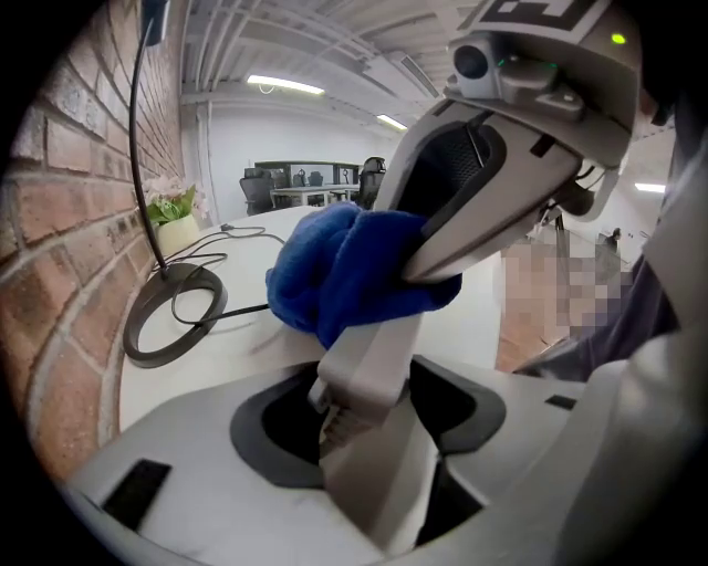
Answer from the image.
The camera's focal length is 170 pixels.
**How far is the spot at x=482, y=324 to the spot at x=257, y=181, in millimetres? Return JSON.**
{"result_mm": 3177}

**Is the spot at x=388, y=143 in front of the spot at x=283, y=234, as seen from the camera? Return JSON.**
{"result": false}

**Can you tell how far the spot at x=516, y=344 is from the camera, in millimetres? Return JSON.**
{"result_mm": 919}

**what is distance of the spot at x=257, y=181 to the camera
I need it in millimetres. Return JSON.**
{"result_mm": 2173}

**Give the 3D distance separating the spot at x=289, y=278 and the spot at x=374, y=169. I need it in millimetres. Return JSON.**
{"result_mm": 1991}

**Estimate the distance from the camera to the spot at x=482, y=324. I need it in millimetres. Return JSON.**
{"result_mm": 145}

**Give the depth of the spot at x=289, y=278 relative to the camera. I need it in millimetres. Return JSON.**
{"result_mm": 100}

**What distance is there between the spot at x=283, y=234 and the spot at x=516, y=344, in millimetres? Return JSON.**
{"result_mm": 1507}

